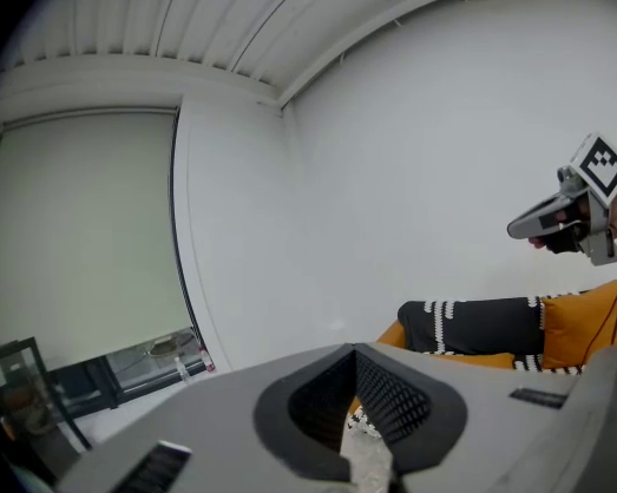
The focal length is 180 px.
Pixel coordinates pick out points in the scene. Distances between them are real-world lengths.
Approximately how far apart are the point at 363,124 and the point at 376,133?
0.14 metres

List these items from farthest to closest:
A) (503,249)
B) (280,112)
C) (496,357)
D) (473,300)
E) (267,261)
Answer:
(280,112) > (267,261) > (473,300) > (503,249) > (496,357)

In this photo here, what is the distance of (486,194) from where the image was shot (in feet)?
2.01

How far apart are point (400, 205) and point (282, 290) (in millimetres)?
1071

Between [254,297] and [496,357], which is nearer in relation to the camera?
[496,357]

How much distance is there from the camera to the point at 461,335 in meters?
0.67

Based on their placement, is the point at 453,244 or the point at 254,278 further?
the point at 254,278

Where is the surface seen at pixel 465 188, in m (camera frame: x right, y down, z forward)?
(0.813, -0.331, 0.696)

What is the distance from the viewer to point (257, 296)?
1282mm

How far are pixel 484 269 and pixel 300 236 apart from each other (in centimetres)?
138.5

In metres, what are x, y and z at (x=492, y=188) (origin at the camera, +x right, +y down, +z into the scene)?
(0.908, -0.321, 0.585)

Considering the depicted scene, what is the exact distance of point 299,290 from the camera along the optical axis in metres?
1.49

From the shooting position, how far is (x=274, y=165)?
1.55 m

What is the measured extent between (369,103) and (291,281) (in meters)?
1.51

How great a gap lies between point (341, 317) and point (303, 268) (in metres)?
0.54

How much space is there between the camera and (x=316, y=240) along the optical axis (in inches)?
61.41

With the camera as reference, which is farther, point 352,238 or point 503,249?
point 352,238

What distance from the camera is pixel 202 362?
44.17 inches

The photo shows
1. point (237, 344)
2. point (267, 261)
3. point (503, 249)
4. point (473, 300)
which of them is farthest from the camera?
point (267, 261)

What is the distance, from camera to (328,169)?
139.0 centimetres

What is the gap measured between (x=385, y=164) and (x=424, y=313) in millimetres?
982

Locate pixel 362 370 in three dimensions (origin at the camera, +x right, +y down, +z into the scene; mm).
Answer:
(29, 73, 86)

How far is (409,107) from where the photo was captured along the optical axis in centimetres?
84.6
